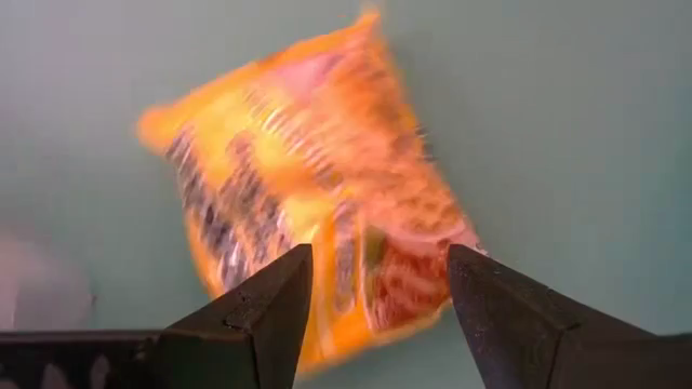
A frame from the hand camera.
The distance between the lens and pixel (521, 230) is 15.9 centimetres.
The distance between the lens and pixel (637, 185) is 15.7 centimetres.
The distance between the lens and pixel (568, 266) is 15.5 centimetres.
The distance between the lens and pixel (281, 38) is 18.2 centimetres.
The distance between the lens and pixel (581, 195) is 15.9 centimetres.
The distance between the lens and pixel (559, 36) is 16.9 centimetres.
